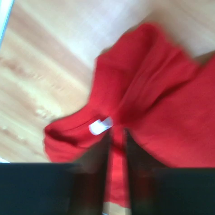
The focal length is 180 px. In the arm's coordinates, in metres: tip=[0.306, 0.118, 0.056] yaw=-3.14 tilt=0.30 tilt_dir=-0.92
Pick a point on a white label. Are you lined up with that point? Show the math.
White label: pixel (100, 126)
Going straight down, the gripper lands at: (124, 108)
Gap right in the picture ≈ -0.025 m
Gap up in the picture ≈ -0.027 m
Picture right, in the arm's axes = (cos(yaw), sin(yaw)) = (cos(-3.14), sin(-3.14)) = (-1.000, -0.002)
Picture up, in the arm's axes = (-sin(yaw), cos(yaw)) = (0.002, -1.000)
Move = gap right · picture right + gap up · picture up = -0.025 · (-1.000, -0.002) + (-0.027) · (0.002, -1.000) = (0.025, 0.027) m
New position = tip + move = (0.306, 0.118) + (0.025, 0.027) = (0.331, 0.145) m
Length of the move = √(0.025² + 0.027²) = 0.037 m
Lined up (within 0.02 m)? 0.037 ≥ 0.02, so no
